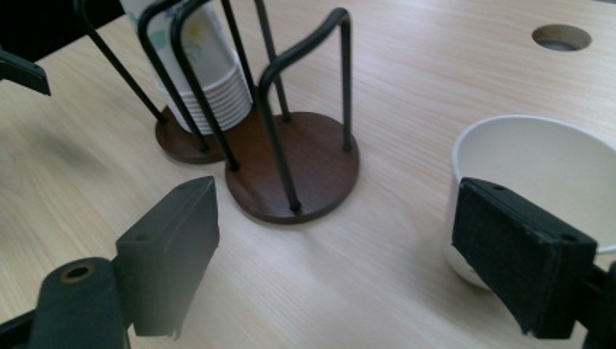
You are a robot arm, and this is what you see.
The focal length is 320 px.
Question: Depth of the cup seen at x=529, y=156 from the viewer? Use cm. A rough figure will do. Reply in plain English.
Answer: Estimated at 17 centimetres.

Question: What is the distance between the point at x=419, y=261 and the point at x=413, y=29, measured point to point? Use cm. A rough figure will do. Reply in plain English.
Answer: Roughly 27 centimetres.

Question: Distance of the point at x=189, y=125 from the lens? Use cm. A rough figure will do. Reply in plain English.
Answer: 24 centimetres or so.

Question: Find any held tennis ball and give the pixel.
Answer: I don't see any held tennis ball in this image.

